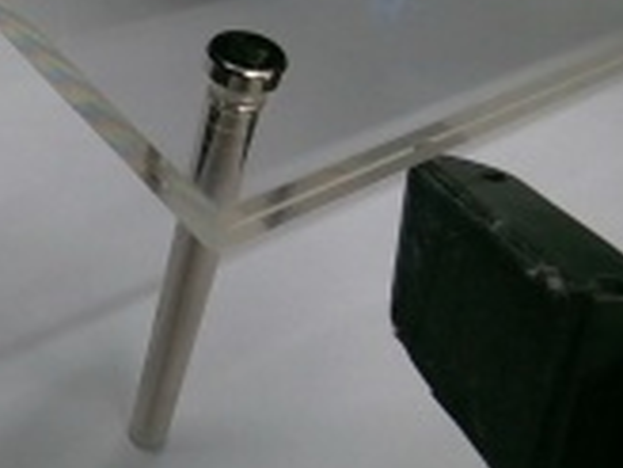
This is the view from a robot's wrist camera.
[INFO] depth reading for the point at (x=488, y=306): 0.083 meters
[INFO] depth reading for the point at (x=264, y=382): 0.142 meters
[INFO] depth reading for the point at (x=43, y=336): 0.129 meters
[INFO] depth reading for the point at (x=461, y=397): 0.088 meters
[INFO] depth reading for the point at (x=241, y=58): 0.076 meters
